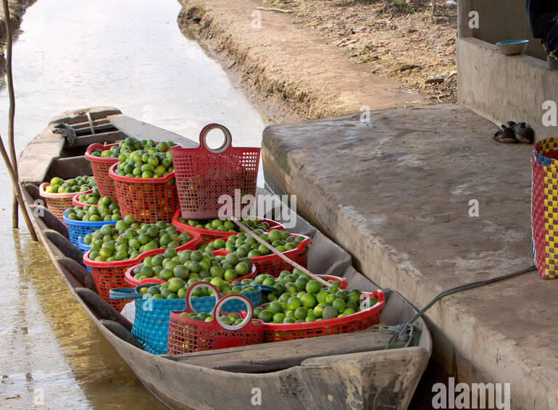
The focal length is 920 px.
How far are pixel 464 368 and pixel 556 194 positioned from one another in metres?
0.89

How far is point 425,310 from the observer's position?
430 cm

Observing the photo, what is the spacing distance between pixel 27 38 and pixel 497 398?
54.9ft

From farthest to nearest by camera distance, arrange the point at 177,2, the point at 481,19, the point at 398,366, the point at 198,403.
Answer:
the point at 177,2 > the point at 481,19 > the point at 198,403 > the point at 398,366

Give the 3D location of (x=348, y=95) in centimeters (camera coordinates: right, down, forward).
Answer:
(78, -122, 1044)

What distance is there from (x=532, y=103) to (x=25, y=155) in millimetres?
4220

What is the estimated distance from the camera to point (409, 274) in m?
4.71

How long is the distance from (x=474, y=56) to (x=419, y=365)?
5107 millimetres

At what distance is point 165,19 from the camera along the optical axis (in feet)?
69.5

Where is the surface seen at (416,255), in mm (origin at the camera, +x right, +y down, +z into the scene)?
(727, 268, 4910)

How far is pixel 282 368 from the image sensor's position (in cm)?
398

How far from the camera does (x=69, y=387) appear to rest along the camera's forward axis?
207 inches

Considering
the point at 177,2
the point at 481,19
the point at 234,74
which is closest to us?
the point at 481,19

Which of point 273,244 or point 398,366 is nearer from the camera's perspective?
point 398,366

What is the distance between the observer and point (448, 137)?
7.25m

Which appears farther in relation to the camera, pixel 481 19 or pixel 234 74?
pixel 234 74

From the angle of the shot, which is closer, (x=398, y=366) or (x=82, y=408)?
(x=398, y=366)

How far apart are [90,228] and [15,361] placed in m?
1.12

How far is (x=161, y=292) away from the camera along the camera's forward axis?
4.77 metres

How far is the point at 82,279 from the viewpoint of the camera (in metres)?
5.64

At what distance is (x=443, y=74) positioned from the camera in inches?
428

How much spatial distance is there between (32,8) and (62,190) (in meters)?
17.2

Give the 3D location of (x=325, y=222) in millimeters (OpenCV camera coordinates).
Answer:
(317, 121, 6287)
